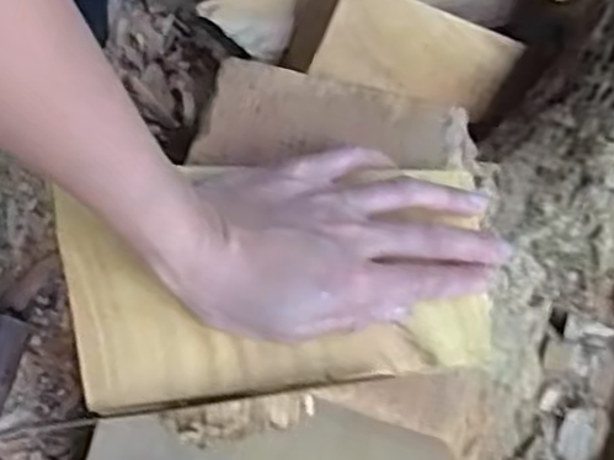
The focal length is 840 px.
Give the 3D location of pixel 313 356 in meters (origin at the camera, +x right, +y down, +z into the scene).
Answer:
(0.001, 0.061, 0.424)

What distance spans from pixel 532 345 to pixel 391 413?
0.300 ft

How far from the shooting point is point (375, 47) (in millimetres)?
582

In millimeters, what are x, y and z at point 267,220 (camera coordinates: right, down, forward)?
(-19, -5, 404)

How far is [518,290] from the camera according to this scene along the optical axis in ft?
1.60

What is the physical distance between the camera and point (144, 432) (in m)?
0.48

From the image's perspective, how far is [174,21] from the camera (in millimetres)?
642

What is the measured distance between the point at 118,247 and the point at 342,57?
233mm

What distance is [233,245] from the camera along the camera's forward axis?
0.39 m

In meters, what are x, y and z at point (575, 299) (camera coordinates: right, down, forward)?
(0.146, 0.037, 0.502)

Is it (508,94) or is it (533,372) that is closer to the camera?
(533,372)

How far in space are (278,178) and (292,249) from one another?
0.138 ft

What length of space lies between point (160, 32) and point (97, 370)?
32.1 centimetres

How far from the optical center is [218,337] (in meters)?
0.42

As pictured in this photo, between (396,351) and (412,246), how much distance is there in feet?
0.17

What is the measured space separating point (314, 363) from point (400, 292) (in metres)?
0.06

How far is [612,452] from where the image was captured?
48.5cm

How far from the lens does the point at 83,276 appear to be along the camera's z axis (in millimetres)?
413

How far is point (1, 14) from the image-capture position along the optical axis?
10.08 inches
